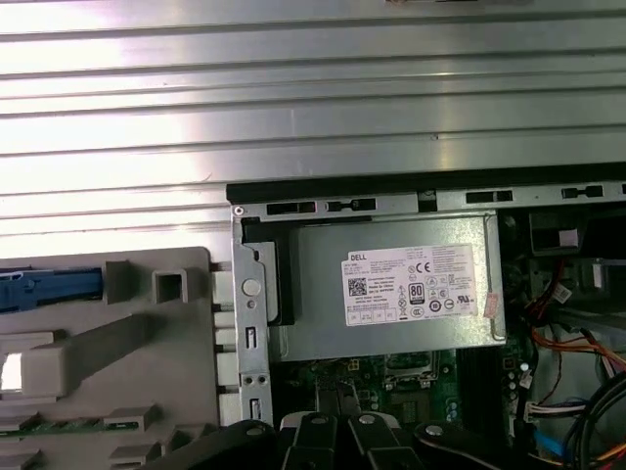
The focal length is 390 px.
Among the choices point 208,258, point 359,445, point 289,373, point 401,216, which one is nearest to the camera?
point 359,445

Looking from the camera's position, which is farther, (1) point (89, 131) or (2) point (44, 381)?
(1) point (89, 131)

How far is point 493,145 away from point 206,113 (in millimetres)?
289

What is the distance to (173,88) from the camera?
38.1 centimetres

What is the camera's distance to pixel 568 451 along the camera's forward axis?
0.307 m

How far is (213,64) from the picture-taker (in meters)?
0.383

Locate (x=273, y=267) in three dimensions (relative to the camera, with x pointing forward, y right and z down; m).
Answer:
(0.208, -0.021, 0.015)

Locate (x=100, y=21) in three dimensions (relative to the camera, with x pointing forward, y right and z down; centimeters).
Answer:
(38.1, -21.2, -21.7)

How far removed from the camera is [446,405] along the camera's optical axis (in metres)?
0.359

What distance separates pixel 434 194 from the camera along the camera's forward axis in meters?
0.215

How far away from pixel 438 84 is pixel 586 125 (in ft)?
0.518

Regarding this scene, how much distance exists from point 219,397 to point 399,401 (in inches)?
6.71

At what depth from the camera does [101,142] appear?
0.378 m

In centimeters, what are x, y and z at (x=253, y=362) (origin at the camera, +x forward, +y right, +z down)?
(20.4, -3.1, 6.5)

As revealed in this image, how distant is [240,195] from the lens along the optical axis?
208 millimetres

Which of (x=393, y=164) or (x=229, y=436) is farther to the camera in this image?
(x=393, y=164)

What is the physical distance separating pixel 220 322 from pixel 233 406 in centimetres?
8.1

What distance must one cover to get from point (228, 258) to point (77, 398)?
0.631 ft

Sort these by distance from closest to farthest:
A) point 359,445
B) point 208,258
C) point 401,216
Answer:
point 359,445 → point 401,216 → point 208,258

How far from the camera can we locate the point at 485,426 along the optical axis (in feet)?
1.169

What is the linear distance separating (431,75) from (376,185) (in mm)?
237

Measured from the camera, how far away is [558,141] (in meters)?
0.390

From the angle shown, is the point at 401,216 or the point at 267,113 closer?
the point at 401,216
